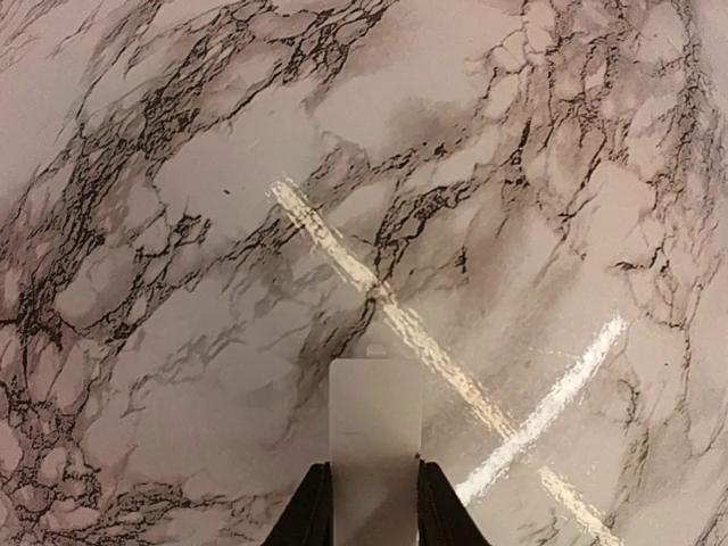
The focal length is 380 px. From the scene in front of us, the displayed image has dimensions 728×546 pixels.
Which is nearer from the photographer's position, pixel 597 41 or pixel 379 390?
pixel 379 390

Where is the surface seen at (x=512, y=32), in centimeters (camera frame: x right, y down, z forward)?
(5.6, -9.9, 12.4)

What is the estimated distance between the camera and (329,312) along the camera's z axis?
0.112 metres

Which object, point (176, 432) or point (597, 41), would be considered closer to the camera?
point (176, 432)

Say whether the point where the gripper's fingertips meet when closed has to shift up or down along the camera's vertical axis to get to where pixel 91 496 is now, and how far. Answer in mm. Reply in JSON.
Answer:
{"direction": "down", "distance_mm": 27}

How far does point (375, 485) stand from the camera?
0.308ft

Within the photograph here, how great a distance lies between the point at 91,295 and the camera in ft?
0.357

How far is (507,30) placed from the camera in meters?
0.124

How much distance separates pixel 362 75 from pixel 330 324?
0.084m

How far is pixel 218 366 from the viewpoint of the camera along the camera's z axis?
109 millimetres

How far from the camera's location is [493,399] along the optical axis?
0.111 m

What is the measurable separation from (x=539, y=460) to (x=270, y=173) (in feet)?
0.419

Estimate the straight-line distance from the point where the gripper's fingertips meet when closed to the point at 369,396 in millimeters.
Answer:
23

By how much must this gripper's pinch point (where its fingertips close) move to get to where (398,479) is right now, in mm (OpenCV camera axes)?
(6, 0, 1)

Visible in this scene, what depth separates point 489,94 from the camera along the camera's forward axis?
0.121 metres

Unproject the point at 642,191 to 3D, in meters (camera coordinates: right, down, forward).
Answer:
(0.105, -0.034, 0.120)

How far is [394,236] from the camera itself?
0.114m

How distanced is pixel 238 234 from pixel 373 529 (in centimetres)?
9.5

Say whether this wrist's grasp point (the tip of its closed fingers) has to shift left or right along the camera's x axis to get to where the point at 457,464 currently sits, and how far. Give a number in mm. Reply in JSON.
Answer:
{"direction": "right", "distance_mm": 26}

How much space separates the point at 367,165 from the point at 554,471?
0.390 feet

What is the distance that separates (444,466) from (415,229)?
0.074 m

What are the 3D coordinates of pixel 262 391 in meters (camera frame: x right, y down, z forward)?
(-0.032, 0.033, 0.109)

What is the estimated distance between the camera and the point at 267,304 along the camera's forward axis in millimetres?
111

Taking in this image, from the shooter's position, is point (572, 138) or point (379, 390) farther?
point (572, 138)
